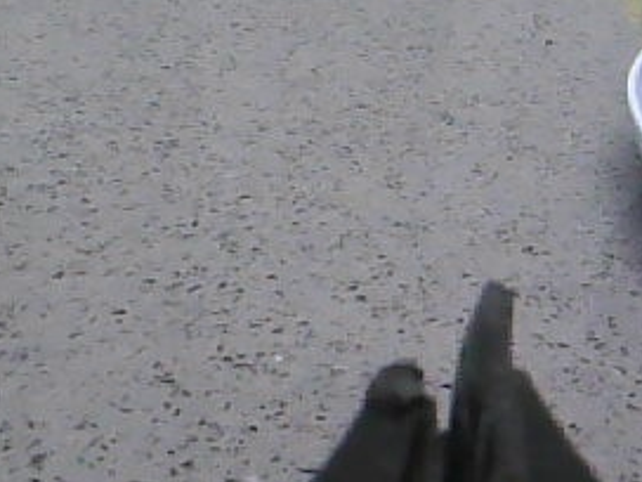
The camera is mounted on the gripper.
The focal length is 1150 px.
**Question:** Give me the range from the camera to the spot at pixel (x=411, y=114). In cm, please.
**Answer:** 36.9 cm

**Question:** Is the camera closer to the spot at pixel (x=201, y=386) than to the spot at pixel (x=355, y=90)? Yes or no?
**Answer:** Yes

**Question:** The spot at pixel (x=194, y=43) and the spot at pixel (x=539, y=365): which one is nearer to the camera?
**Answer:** The spot at pixel (x=539, y=365)

